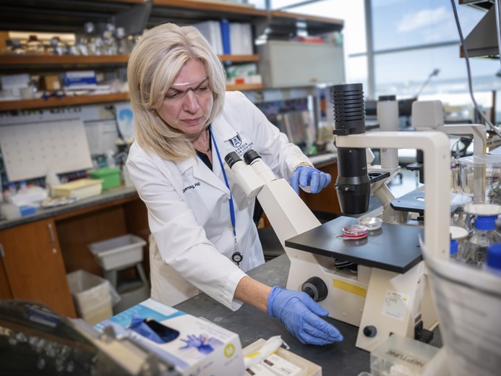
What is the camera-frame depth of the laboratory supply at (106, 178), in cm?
290.8
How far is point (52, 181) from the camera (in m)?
2.650
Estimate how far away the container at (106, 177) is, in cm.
290.8
